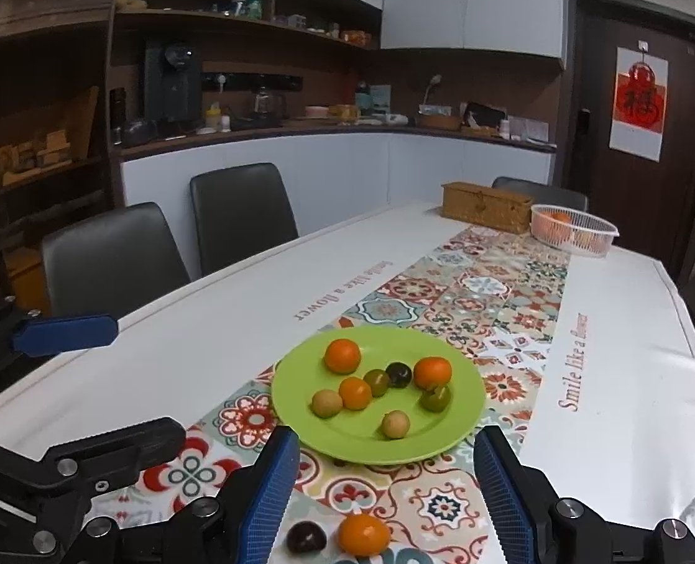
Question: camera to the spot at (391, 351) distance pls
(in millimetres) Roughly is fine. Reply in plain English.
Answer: Along the camera's viewing axis, the spot at (391, 351) is 447 mm out.

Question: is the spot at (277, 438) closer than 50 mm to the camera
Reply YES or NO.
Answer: NO

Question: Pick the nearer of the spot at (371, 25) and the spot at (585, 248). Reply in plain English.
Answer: The nearer to the camera, of the spot at (371, 25) and the spot at (585, 248), is the spot at (585, 248).

